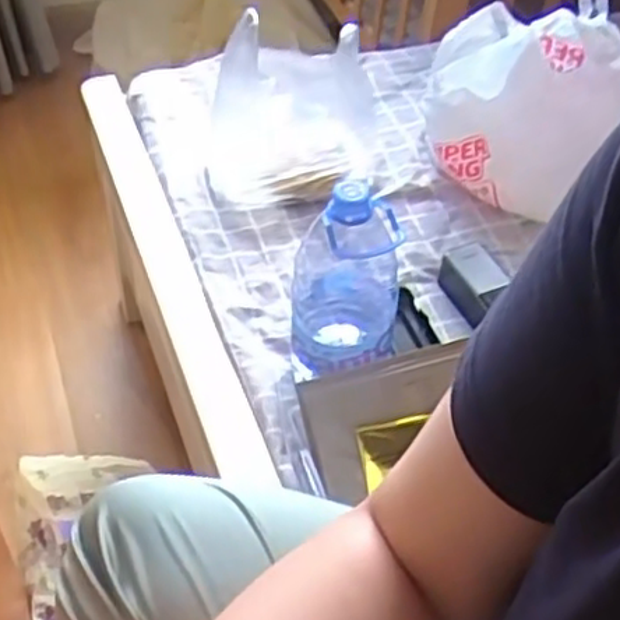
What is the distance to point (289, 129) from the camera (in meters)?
1.083

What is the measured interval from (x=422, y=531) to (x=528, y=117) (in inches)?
29.93

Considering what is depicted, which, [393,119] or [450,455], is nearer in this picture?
[450,455]

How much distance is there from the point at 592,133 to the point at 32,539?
805 millimetres

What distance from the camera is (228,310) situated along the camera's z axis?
3.111ft

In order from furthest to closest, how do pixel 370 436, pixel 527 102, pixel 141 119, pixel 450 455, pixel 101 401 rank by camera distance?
1. pixel 101 401
2. pixel 141 119
3. pixel 527 102
4. pixel 370 436
5. pixel 450 455

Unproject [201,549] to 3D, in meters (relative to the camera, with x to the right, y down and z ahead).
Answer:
(-0.071, 0.158, 0.578)

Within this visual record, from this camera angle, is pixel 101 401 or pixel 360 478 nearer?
pixel 360 478

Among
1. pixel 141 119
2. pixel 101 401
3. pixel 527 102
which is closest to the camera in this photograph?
pixel 527 102

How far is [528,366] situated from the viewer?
352mm

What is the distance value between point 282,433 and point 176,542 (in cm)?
28.3

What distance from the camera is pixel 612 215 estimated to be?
284mm

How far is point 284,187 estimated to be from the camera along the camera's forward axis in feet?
3.470

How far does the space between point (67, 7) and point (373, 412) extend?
1.537 meters

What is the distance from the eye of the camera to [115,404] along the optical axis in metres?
1.451

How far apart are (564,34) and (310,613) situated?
86.4 cm

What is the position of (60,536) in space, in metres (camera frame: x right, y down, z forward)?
(-0.274, 0.250, 0.969)

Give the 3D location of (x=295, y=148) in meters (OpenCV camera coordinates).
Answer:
(-0.018, -0.195, 1.072)

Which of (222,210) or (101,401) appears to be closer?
(222,210)

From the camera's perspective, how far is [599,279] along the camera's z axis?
0.286 meters

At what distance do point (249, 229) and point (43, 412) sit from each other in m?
0.568

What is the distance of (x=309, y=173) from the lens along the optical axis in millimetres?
1070

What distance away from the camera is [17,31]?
1985 mm
